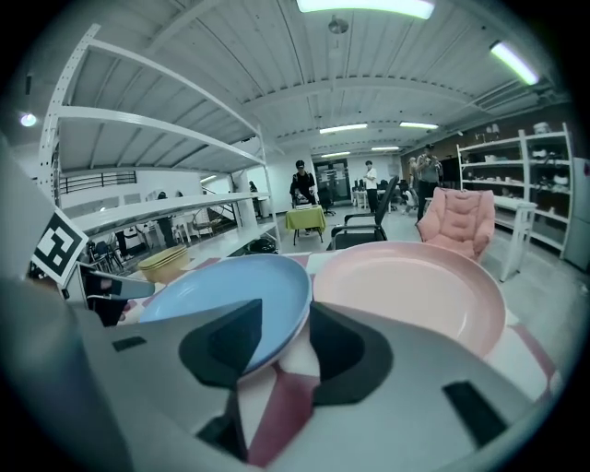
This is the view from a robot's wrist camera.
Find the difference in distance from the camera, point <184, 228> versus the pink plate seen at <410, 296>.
The gap is 3.09 meters.
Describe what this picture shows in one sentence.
A fisheye view from a gripper shows a blue plate and a pink plate on a checked tabletop, with shelving, chairs and several people in a large workshop-like room behind.
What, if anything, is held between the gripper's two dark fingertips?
Nothing is held between the fingertips; there is an open gap between them.
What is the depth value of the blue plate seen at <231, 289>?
Estimated at 0.24 meters.
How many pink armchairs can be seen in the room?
There is one pink armchair.
